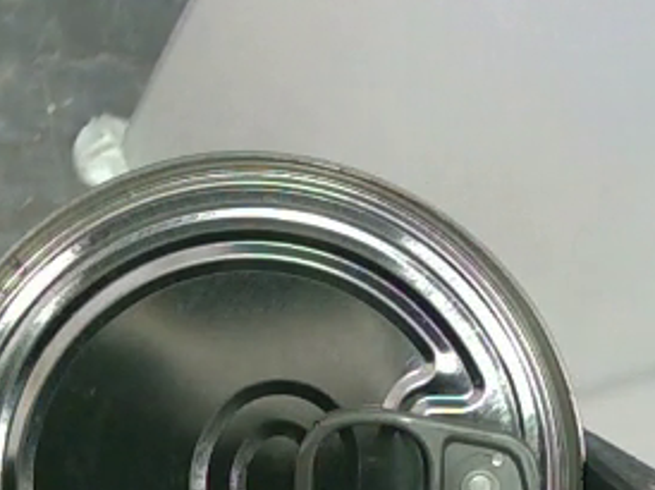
**Question:** From the camera, how far is the spot at (94, 173)?
**Answer:** 41.9 centimetres

**Question:** Give the 3D distance separating the spot at (46, 5) and the spot at (113, 123).
**Answer:** 7.0 centimetres

**Question:** What's the camera depth reading for the spot at (46, 5)?
**Answer:** 44.1 centimetres

**Question:** Find the depth of the spot at (292, 374).
**Answer:** 11.9 centimetres

